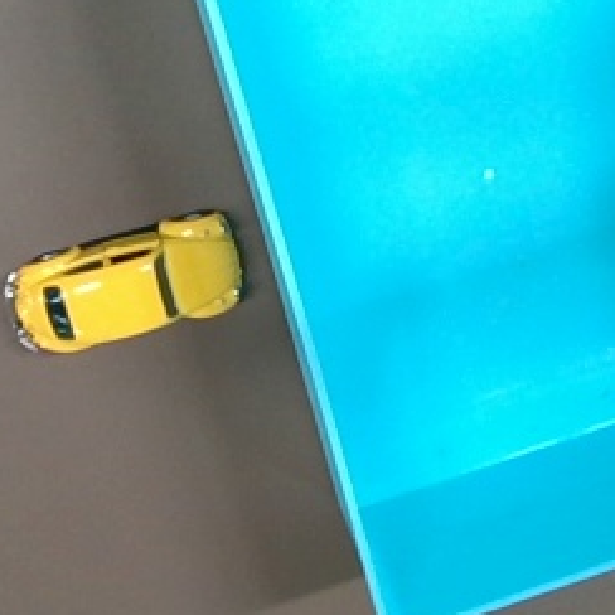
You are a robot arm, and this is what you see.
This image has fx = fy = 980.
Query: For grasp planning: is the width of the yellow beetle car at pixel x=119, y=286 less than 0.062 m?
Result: Yep.
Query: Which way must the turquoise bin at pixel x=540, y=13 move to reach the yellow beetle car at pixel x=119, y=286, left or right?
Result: left
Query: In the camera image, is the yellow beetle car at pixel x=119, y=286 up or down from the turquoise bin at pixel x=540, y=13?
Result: down
